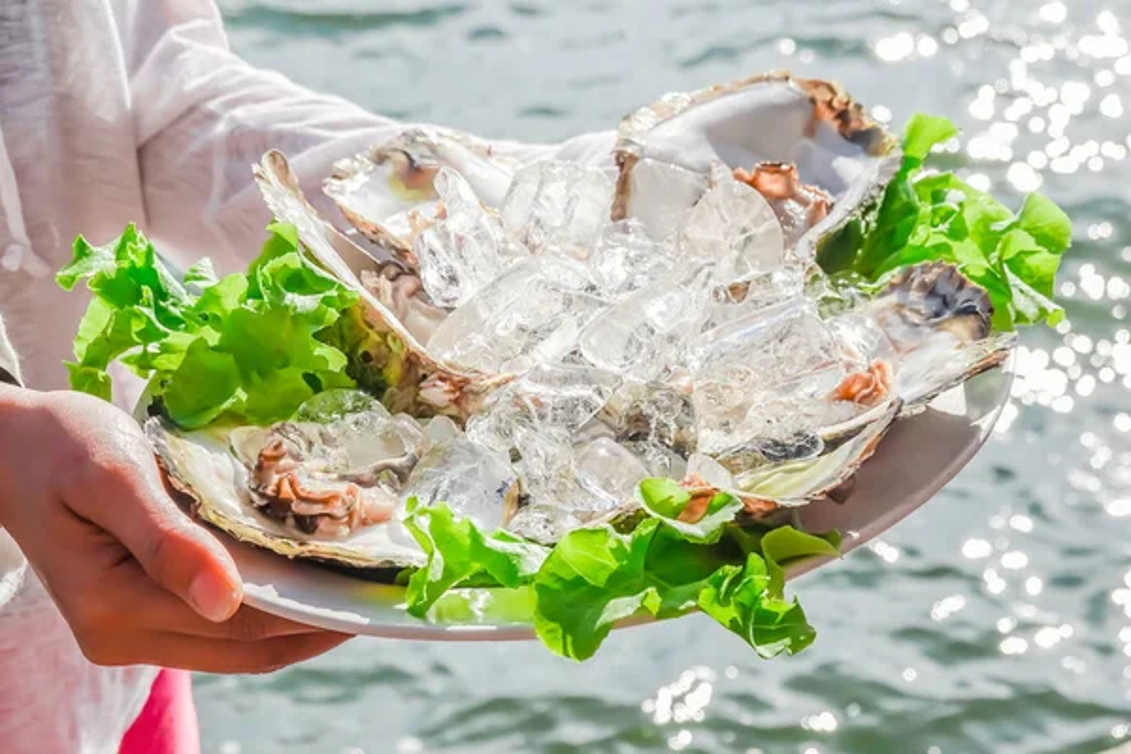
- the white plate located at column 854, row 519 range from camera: 73 centimeters
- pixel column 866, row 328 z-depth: 80 centimeters
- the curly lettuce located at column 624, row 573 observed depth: 70 centimeters
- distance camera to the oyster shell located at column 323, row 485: 74 centimeters
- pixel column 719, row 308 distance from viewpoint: 82 centimeters
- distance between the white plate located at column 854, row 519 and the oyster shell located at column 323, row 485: 17 centimeters
